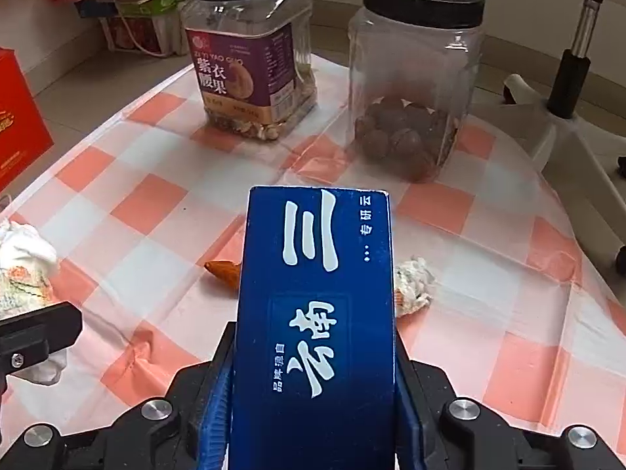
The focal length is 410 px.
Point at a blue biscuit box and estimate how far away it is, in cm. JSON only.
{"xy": [311, 435], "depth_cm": 8.7}
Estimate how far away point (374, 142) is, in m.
0.344
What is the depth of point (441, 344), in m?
0.245
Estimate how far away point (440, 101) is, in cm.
28.6
